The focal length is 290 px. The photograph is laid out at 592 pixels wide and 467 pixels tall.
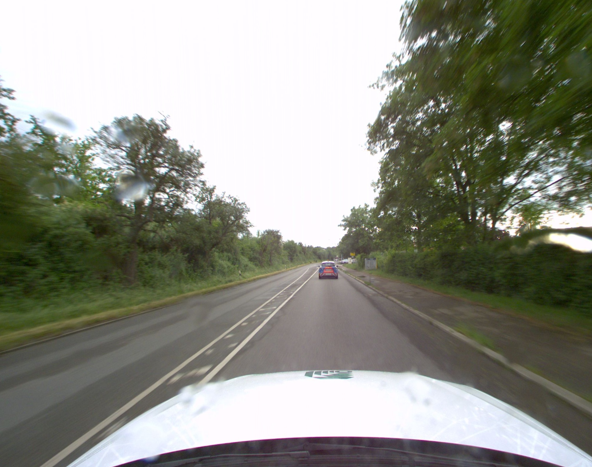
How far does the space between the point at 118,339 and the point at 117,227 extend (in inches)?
477

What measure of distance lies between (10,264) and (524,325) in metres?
16.0

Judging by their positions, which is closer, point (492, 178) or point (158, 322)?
point (492, 178)

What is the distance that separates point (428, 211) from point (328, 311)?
28.6 feet

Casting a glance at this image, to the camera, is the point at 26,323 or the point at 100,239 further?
the point at 100,239

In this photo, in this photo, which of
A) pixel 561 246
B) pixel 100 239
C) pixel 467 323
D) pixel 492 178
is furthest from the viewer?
pixel 100 239

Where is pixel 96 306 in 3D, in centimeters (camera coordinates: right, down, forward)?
(-701, 258, 1090)

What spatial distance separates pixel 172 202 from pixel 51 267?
6372mm

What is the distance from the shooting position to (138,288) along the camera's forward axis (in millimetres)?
15802

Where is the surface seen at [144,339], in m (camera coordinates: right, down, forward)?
(-3.13, 2.22, 6.26)

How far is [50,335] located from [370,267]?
3144cm

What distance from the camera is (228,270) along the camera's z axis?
1223 inches

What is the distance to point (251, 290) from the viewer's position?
53.9ft

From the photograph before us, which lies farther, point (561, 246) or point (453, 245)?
point (453, 245)

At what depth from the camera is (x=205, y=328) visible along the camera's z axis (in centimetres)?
714

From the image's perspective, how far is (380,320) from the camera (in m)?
7.01

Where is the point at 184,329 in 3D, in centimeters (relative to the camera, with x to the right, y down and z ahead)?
(-261, 229, 705)

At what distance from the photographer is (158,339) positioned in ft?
20.4

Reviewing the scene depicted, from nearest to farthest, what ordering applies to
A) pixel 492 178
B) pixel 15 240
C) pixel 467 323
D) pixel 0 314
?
pixel 467 323
pixel 492 178
pixel 0 314
pixel 15 240

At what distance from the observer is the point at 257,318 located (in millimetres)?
7708

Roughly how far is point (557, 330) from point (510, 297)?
324 cm

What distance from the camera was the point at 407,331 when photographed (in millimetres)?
5804

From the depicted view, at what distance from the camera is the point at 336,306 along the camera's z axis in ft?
31.2
